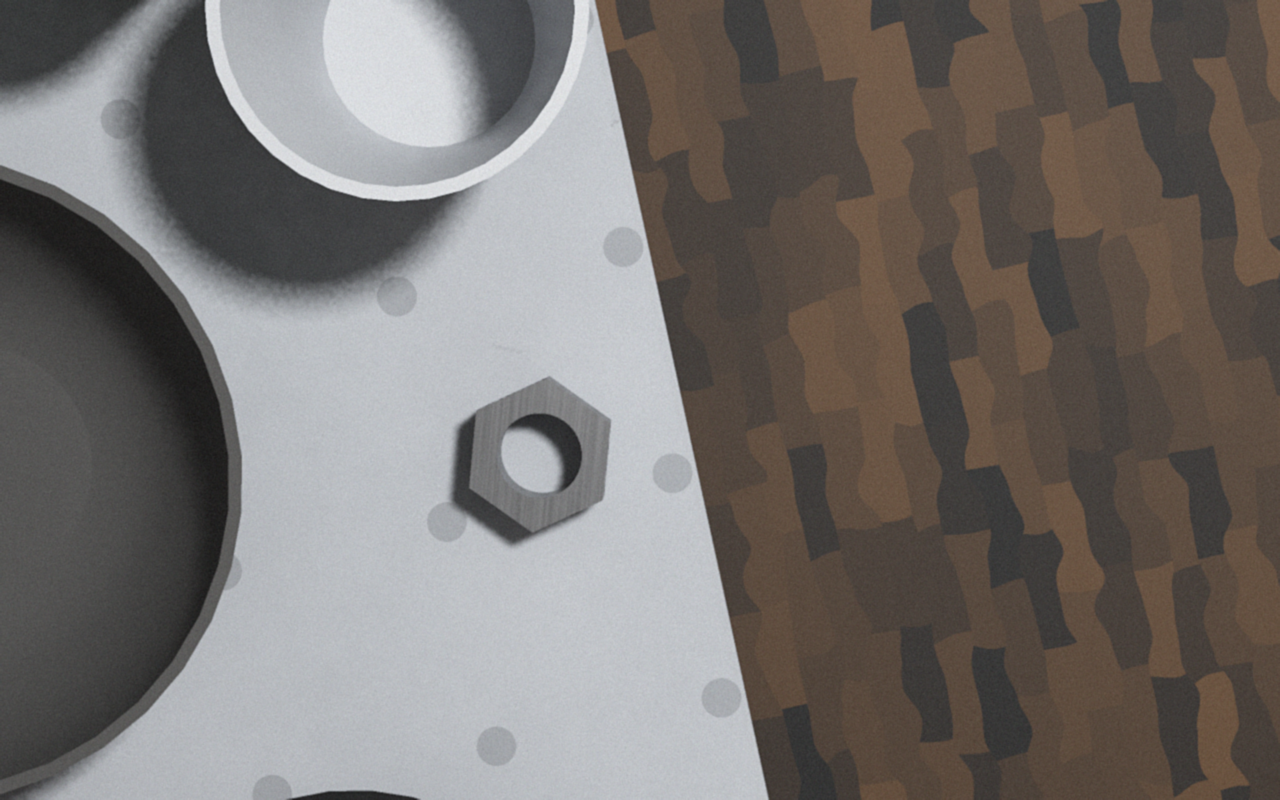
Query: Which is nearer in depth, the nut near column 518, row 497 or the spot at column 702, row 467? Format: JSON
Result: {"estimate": "nut near column 518, row 497"}
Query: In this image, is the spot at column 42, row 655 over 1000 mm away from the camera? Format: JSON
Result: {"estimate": false}
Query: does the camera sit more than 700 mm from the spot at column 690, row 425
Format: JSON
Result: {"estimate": true}
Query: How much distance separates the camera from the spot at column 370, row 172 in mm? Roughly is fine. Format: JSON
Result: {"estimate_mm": 619}
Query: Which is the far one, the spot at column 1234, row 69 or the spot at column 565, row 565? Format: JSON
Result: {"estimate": "spot at column 1234, row 69"}
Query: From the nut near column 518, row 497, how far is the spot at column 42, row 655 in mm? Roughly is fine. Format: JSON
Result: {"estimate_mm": 121}
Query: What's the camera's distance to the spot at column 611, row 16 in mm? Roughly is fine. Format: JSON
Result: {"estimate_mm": 1449}
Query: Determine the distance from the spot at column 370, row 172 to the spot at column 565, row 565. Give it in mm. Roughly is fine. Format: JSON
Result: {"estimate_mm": 121}
